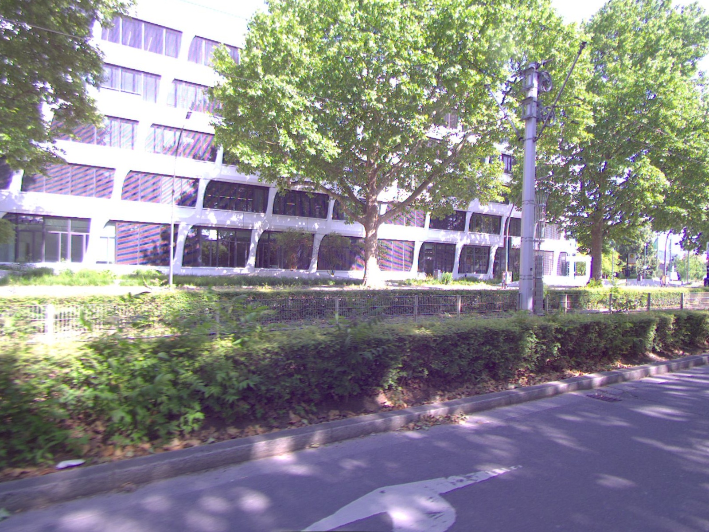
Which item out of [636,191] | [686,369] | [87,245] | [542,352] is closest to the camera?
[542,352]

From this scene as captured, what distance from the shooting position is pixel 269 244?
107 ft

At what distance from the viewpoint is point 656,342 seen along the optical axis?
855cm

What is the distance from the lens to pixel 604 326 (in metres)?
7.61

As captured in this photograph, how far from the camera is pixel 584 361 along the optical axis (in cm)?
724

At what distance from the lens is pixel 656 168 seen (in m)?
37.4

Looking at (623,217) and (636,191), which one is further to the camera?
(623,217)

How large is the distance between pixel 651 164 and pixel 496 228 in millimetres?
16857

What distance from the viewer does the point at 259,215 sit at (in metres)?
35.9

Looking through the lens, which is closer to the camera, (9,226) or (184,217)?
(9,226)

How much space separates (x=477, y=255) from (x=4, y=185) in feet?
143

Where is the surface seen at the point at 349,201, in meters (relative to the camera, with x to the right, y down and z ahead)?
(-0.35, -3.96, 28.08)

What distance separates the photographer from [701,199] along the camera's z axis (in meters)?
34.3

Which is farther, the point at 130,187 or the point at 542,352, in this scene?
the point at 130,187

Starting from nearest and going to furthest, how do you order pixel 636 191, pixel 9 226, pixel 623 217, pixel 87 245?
pixel 9 226, pixel 87 245, pixel 636 191, pixel 623 217

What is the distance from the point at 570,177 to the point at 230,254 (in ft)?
101

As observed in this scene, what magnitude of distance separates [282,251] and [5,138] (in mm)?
17815

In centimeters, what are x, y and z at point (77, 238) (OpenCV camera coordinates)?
(-1909, -183, 2912)

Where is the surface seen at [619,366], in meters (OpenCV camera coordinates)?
(4.19, 1.53, 7.13)

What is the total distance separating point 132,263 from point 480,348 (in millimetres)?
30620

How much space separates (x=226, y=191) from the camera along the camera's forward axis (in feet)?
113

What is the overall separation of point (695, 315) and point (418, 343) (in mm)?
7598

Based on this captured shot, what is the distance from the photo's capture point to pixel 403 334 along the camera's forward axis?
199 inches
